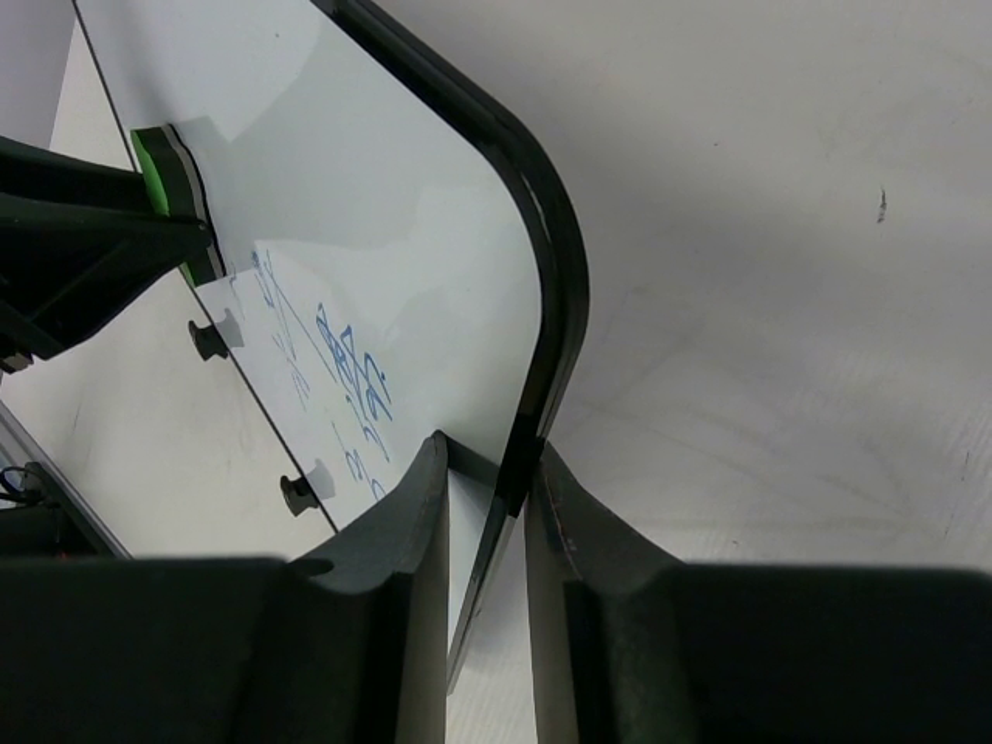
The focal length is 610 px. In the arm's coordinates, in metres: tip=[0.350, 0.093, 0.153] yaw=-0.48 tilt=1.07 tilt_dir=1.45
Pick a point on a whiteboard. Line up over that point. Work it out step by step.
Whiteboard: at (400, 298)
Spot straight below the gripper: (669, 442)
Gap right in the picture ≈ -0.018 m
Gap up in the picture ≈ 0.038 m
Picture right, in the arm's axes = (cos(yaw), sin(yaw)) = (cos(-0.48), sin(-0.48)) = (0.887, -0.462)
Picture up, in the arm's axes = (-sin(yaw), cos(yaw)) = (0.462, 0.887)
Move = gap right · picture right + gap up · picture up = -0.018 · (0.887, -0.462) + 0.038 · (0.462, 0.887) = (0.002, 0.042) m
New position = tip + move = (0.350, 0.093) + (0.002, 0.042) = (0.352, 0.135) m
Distance to move = √(0.002² + 0.042²) = 0.042 m
Lined up already (within 0.02 m)? 0.042 ≥ 0.02, so no
